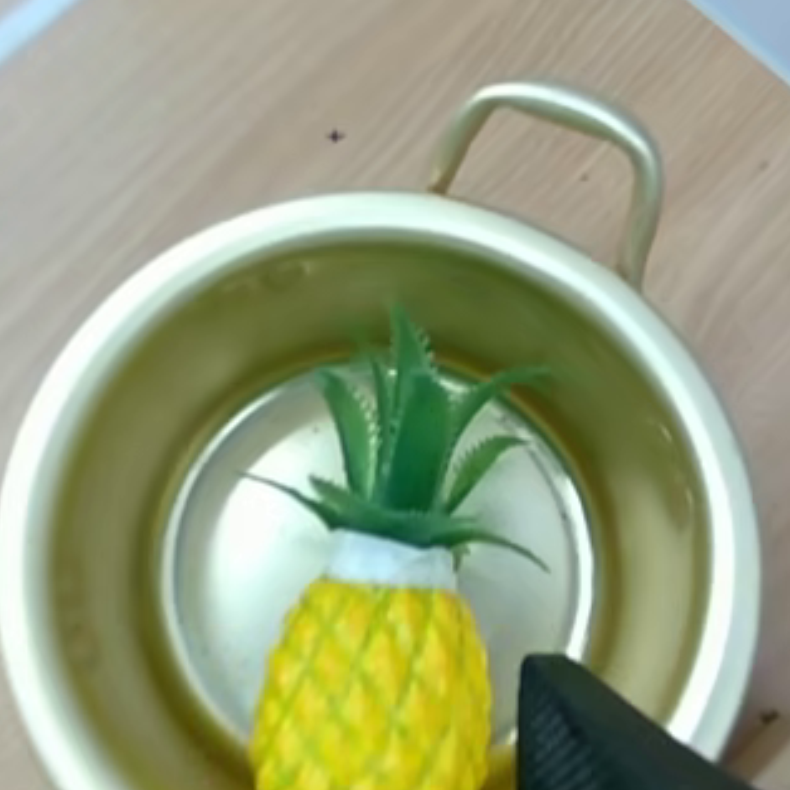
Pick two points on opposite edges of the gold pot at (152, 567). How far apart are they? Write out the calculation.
Real span ≈ 16.2 cm
Opposite edges: (5, 661), (739, 455)
Span in pixels = √((739 - 5)² + (661 - 455)²) = 762 px
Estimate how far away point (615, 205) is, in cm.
30.0
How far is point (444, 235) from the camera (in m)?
0.222
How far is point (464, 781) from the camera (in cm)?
21.8
